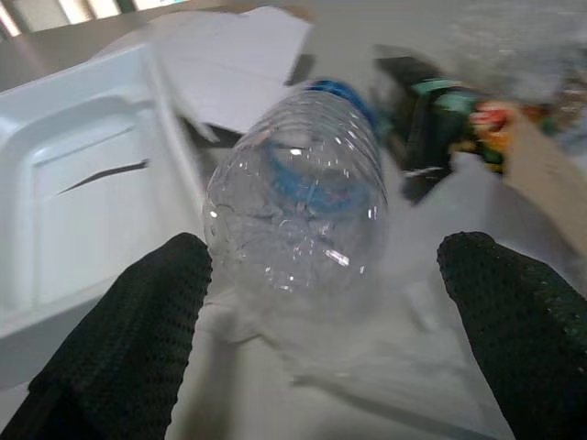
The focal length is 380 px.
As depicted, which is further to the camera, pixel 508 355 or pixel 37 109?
pixel 37 109

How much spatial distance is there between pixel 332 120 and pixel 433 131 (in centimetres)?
4.5

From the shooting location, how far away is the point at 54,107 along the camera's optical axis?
0.634 feet

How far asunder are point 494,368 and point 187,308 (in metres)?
0.07

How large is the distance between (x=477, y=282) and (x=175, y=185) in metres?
0.13

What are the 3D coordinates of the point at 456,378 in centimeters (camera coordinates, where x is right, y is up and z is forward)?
(4.1, -4.0, 9.2)

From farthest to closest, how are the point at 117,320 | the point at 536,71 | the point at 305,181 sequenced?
1. the point at 536,71
2. the point at 305,181
3. the point at 117,320

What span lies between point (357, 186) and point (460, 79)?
96 millimetres

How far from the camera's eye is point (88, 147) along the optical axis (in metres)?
0.20

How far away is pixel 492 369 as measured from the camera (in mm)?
76

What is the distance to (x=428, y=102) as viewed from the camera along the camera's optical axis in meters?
0.15

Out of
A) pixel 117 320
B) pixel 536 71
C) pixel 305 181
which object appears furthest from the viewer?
pixel 536 71

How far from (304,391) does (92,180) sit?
148 mm

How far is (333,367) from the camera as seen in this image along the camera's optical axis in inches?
4.19

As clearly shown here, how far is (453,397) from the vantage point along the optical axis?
9.0 centimetres

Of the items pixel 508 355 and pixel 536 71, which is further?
pixel 536 71

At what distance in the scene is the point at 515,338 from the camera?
6.8 cm

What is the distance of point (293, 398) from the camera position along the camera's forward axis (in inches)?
4.24

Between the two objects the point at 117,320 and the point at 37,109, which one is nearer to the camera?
the point at 117,320

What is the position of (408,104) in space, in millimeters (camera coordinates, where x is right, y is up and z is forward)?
(52, 51, 166)

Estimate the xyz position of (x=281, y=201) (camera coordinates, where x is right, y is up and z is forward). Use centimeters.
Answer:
(-0.4, 0.5, 11.4)

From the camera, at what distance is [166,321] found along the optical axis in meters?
0.07

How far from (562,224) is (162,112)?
16.0cm
